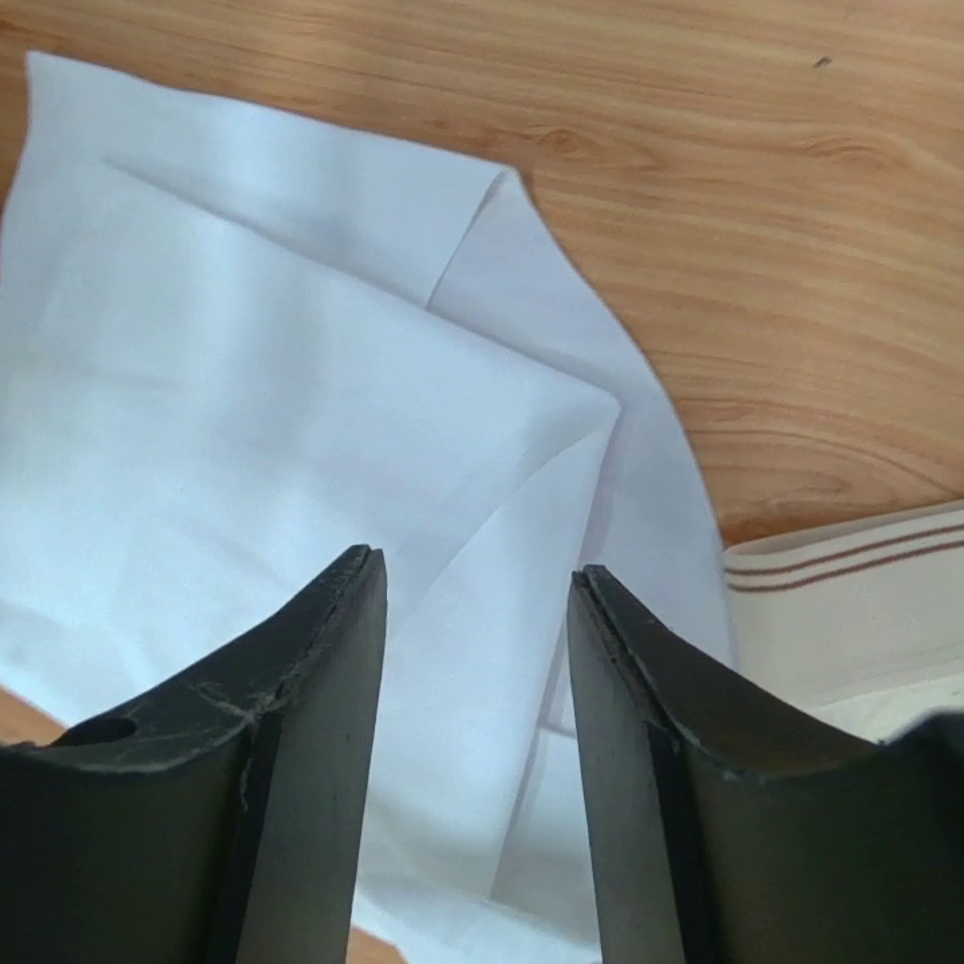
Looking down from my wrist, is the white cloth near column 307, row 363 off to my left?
yes
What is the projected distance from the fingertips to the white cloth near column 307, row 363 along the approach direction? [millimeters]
approximately 73mm
